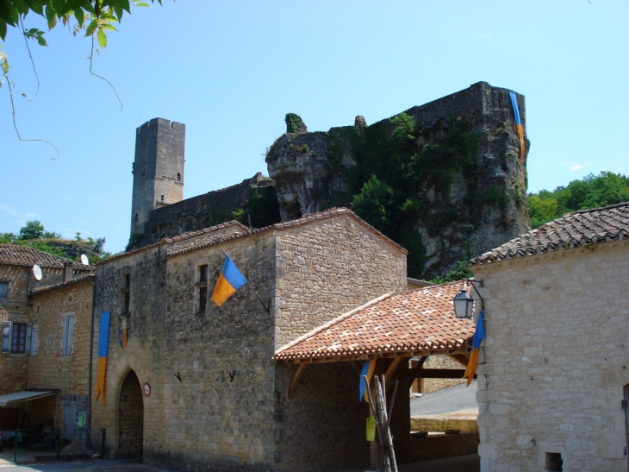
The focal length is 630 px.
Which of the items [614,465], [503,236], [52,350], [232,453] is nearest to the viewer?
[614,465]

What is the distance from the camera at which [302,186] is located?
32438 mm

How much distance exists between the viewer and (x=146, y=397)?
16219 millimetres

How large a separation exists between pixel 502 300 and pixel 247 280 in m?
5.93

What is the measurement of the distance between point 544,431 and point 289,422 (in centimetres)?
529

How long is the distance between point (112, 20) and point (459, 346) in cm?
728

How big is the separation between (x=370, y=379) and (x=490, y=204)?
54.4 feet

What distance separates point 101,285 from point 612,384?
49.9 feet

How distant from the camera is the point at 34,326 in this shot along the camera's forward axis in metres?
23.2

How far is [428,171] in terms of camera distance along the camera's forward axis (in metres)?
28.6

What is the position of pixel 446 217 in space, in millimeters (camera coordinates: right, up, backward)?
(5770, 827, -27453)

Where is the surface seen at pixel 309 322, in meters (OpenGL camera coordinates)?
(-0.10, -1.86, -13.55)

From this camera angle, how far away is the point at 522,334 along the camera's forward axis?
9336 mm

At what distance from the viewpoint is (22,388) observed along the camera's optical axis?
22891mm

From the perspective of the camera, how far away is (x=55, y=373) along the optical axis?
21312 mm

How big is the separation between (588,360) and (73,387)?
16.4 metres

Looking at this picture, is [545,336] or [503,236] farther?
[503,236]

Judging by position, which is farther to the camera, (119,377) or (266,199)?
(266,199)

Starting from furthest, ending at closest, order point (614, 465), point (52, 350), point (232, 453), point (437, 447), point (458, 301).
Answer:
1. point (52, 350)
2. point (437, 447)
3. point (232, 453)
4. point (458, 301)
5. point (614, 465)

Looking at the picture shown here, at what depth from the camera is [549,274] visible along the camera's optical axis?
30.2ft

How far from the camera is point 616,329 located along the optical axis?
8.41 metres

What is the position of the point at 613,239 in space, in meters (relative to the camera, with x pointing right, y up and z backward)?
(4.04, -0.05, -8.48)

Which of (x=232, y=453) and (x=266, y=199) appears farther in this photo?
(x=266, y=199)
